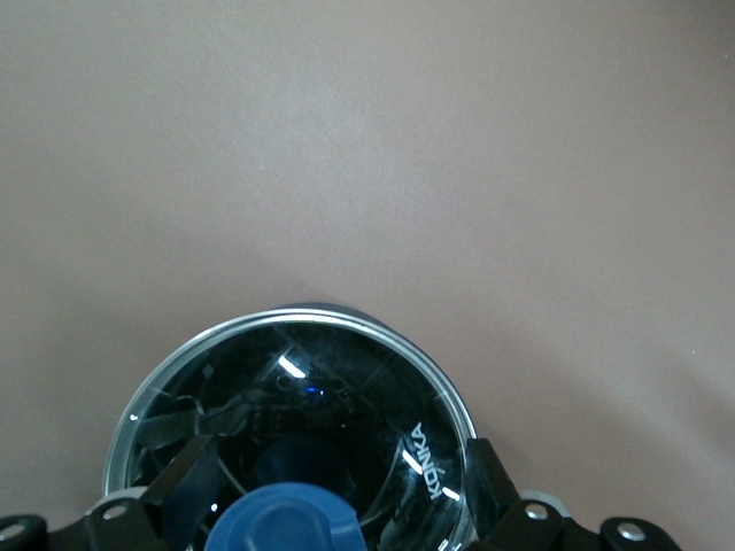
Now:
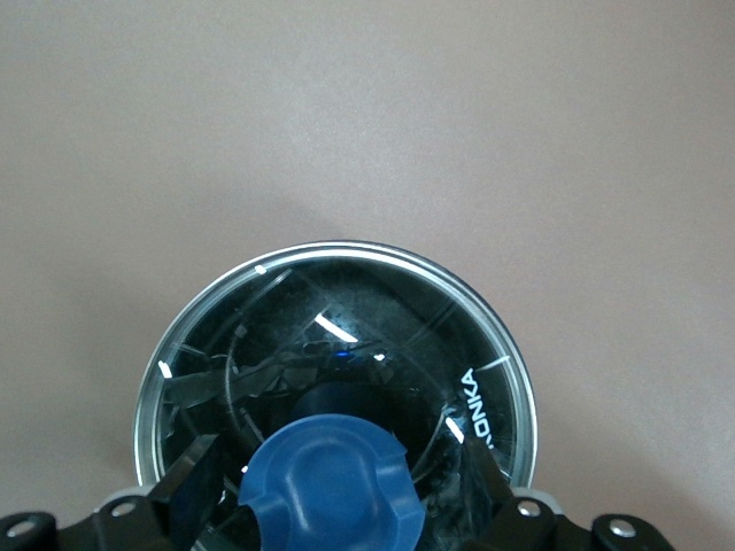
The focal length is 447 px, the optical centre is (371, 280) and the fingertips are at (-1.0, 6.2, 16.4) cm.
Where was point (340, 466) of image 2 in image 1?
[297, 525]
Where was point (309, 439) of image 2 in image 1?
[267, 505]
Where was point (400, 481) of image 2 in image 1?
[352, 539]
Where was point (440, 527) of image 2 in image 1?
out of view
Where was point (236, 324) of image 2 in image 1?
[203, 364]
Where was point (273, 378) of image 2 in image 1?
[241, 418]
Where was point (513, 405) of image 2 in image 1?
[462, 455]
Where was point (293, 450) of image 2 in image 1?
[253, 516]
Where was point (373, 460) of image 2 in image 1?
[327, 522]
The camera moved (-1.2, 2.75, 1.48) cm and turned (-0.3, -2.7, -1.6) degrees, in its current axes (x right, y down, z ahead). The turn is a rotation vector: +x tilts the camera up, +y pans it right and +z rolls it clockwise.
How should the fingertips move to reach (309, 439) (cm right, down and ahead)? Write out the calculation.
Match in image 1: (267, 505)
Lens distortion: small
Corrected for the turn = (267, 505) rotated by (0.3, 2.7, 1.6) degrees = (283, 497)
Parallax in y = 497 - 439 = 58 px
Pixels from centre = 497 - 280 = 217 px
Depth = (focal length · move down - pixels from centre · move ahead) / parallax = (447 · 2.75 - 217 · 1.48) / 58 = (1229.25 - 321.16) / 58 = 908.09 / 58 = 15.7 cm
Right of the camera = (x - centre x) · depth / focal length = (309 - 371) · 15.7 / 447 = -2.2 cm
Down from the camera = (y - centre y) · depth / focal length = (439 - 280) · 15.7 / 447 = 5.6 cm
From the fingertips = (right, down, depth) - fingertips = (-2.2, 5.6, 15.7) - (-1.0, 6.2, 16.4) = (-1.2, -0.6, -0.7) cm
Between the fingers? yes
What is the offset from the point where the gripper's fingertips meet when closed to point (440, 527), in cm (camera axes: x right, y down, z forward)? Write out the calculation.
Match in image 1: out of view, so can't triangulate
Depth by eye ≈ 21.0 cm
Right of the camera = (x - centre x) · depth / focal length = (440 - 371) · 21.0 / 447 = 3.2 cm
Down from the camera = (y - centre y) · depth / focal length = (527 - 280) · 21.0 / 447 = 11.6 cm
From the fingertips = (right, down, depth) - fingertips = (3.2, 11.6, 21.0) - (-1.0, 6.2, 16.4) = (4.2, 5.4, 4.6) cm
Between the fingers? no
